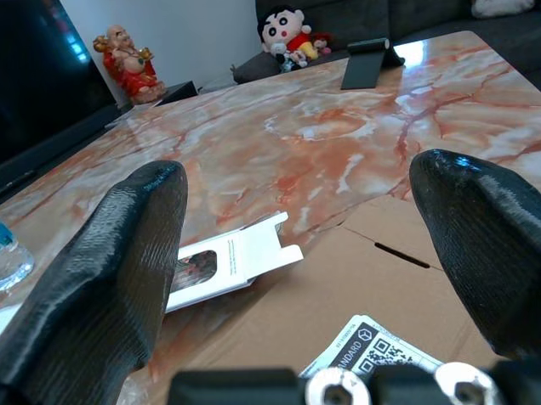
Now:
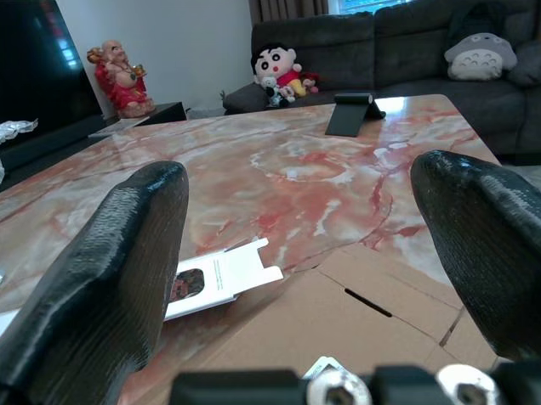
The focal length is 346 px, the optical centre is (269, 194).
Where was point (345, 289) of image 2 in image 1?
[375, 244]
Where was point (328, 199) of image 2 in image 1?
[350, 155]
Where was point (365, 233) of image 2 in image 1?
[392, 184]
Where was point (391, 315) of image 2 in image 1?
[429, 266]
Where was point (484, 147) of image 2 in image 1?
[521, 78]
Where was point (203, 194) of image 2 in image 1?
[219, 165]
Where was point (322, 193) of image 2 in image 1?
[343, 149]
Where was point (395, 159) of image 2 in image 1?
[420, 104]
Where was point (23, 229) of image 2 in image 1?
[48, 219]
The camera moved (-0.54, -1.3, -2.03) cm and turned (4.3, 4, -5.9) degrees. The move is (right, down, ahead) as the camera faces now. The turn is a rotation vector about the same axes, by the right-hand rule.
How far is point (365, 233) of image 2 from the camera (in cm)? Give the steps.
In image 1: (392, 184)
Lens distortion: small
Corrected for the turn = (392, 184) rotated by (-4.3, -4, 5.9) degrees = (365, 221)
Shift in y = 221 - 233 = -12 px
Pixels from centre = 221 - 194 = 27 px
Depth = (focal length * move down - pixels from centre * move ahead) / shift = (346 * (-1.3) - 27 * (-2.03)) / (-12) = (-449.8 - (-54.81)) / (-12) = -394.99 / (-12) = 32.9 cm
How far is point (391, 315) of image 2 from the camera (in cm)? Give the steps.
In image 1: (429, 266)
Lens distortion: small
Corrected for the turn = (429, 266) rotated by (-4.3, -4, 5.9) degrees = (394, 306)
Shift in y = 306 - 315 = -9 px, too small to triangulate
Depth ~ 23.0 cm
